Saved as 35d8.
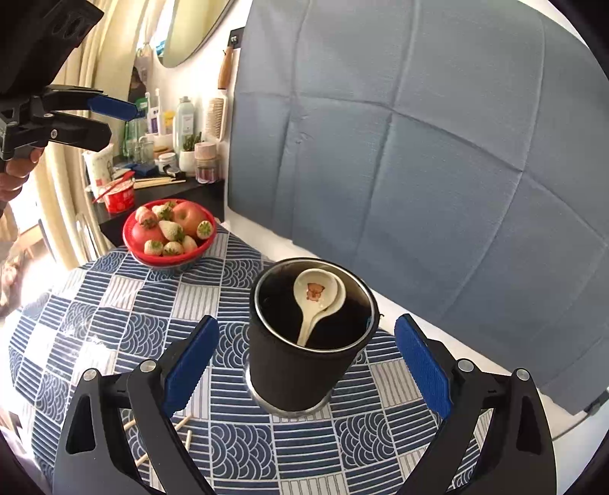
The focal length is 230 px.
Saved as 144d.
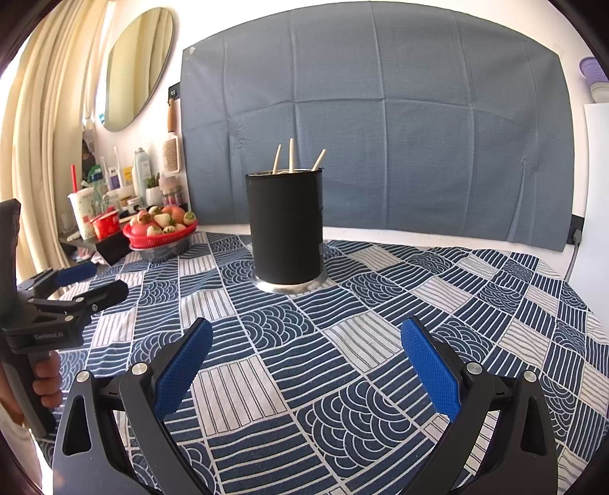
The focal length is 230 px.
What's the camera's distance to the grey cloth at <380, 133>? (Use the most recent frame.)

Around 44.3 cm

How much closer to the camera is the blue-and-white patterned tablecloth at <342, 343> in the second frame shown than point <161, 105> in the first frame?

41.1 cm

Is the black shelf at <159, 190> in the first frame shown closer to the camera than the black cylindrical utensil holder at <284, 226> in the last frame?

No

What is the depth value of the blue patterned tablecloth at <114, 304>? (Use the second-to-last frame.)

Around 28.8 cm

